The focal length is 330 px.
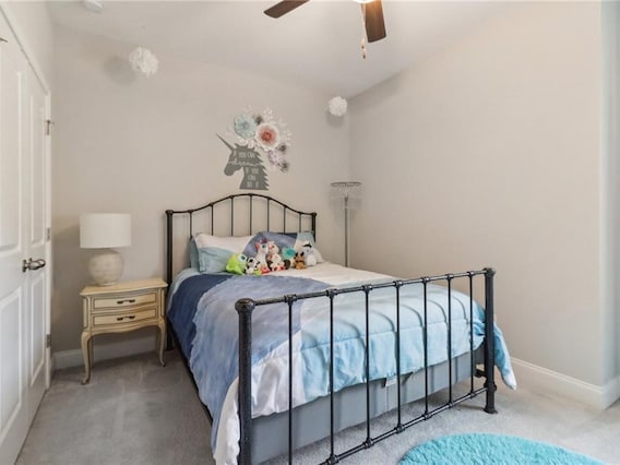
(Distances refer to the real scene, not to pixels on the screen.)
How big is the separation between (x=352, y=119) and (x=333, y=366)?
331 cm

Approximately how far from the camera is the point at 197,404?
204cm

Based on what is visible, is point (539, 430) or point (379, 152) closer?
point (539, 430)

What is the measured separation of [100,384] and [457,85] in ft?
11.9

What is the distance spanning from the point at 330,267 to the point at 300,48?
6.53 ft

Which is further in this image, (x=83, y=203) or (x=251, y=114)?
(x=251, y=114)

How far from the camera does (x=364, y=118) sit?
382cm

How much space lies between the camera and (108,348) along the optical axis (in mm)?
2771

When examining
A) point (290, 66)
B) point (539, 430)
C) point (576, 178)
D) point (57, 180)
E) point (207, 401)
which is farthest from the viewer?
point (290, 66)

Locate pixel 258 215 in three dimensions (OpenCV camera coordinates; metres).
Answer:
(-0.55, -0.18, 3.46)

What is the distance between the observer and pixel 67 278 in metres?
2.64

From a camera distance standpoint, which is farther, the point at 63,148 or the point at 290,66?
the point at 290,66

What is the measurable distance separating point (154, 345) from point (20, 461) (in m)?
1.41

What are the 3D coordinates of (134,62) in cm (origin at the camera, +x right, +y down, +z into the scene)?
(-140, -136, 261)

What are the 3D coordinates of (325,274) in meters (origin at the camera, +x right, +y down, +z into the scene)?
(0.13, 0.34, 2.64)

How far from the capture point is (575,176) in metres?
2.08

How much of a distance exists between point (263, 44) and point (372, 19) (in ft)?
3.83

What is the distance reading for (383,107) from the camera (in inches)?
139

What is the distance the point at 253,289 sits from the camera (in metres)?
2.08

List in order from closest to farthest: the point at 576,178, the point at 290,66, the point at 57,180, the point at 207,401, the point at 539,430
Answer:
the point at 207,401 → the point at 539,430 → the point at 576,178 → the point at 57,180 → the point at 290,66

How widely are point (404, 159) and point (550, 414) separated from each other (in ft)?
7.66

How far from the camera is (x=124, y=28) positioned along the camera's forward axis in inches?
104

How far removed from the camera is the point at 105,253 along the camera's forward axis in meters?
2.55
